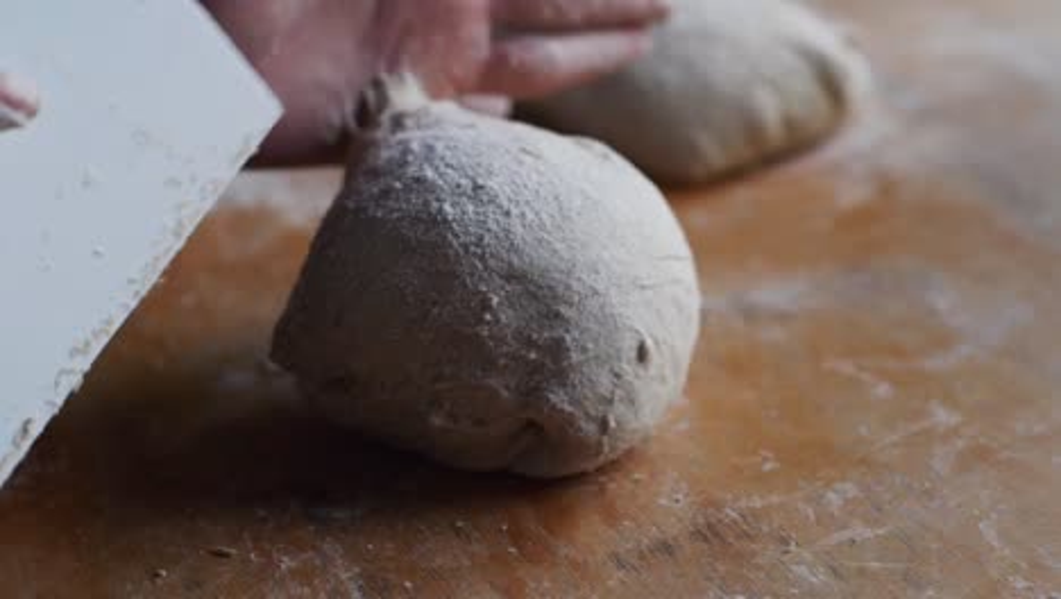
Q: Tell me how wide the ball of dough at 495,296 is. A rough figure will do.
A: That'd be about 0.15m.
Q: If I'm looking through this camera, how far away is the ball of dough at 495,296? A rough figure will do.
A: Estimated at 0.79m.
